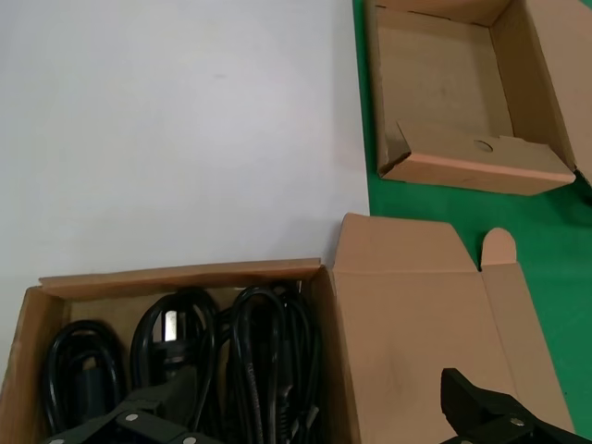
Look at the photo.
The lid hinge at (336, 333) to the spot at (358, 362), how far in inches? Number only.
0.9
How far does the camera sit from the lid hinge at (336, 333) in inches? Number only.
9.2
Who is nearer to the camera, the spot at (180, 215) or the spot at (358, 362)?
spot at (358, 362)
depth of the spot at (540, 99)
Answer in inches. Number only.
15.0
